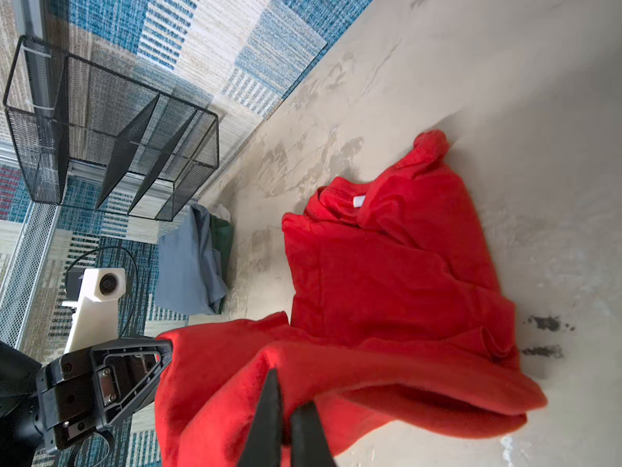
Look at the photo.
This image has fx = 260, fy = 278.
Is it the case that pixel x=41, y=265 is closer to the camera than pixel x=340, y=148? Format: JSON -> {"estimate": false}
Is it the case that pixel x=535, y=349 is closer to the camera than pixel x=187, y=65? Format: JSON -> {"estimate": true}
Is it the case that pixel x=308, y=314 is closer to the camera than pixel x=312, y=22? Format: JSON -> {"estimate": true}
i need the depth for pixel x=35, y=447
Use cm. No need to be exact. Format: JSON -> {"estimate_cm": 23}
